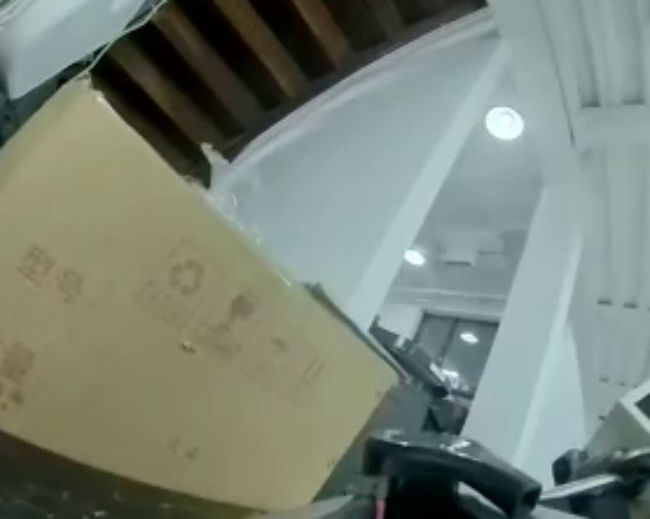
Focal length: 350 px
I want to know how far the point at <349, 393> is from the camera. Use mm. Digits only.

462

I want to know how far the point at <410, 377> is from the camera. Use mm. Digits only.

1097

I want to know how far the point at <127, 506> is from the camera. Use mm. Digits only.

241

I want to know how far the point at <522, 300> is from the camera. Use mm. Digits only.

1416

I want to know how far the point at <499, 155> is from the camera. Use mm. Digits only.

2267

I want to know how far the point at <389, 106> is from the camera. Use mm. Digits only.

1461

